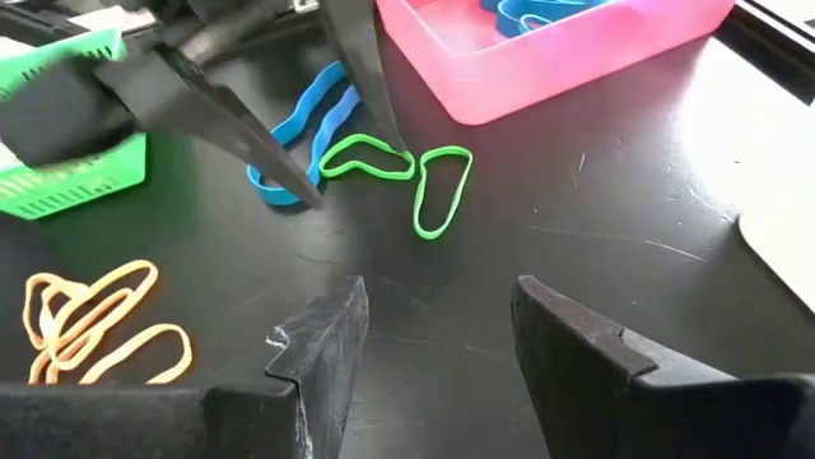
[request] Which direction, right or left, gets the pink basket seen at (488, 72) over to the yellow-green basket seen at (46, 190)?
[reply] left
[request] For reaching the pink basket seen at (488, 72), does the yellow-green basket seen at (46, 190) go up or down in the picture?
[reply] up
